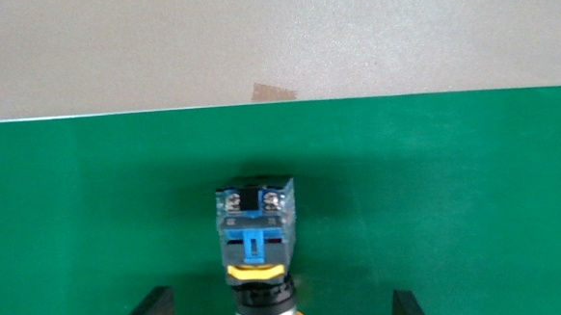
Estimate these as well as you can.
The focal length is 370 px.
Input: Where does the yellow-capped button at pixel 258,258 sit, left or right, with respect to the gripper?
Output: I'm going with left.
